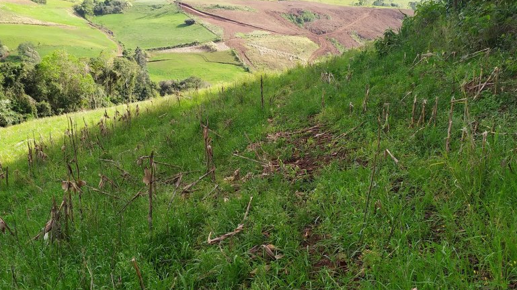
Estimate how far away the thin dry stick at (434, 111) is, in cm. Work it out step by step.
Edge pixels: (436, 96), (433, 125)
Physical size ≈ 38.0 cm
Size in pixels = √((436 − 433)² + (125 − 96)²) = 29 px
Focal length ≈ 320 px
Depth = focal length × physical size / size in pixels = 320 × 38.0 / 29 = 419.3 cm
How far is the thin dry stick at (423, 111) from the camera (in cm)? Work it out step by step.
Edge pixels: (424, 99), (422, 123)
Physical size ≈ 31.8 cm
Size in pixels = √((424 − 422)² + (123 − 99)²) = 24 px
Depth = focal length × physical size / size in pixels = 320 × 31.8 / 24 = 424.0 cm
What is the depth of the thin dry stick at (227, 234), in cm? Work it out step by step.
Edge pixels: (207, 239), (243, 229)
Physical size ≈ 38.8 cm
Size in pixels = √((243 − 207)² + (239 − 229)²) = 37 px
Depth = focal length × physical size / size in pixels = 320 × 38.8 / 37 = 335.6 cm
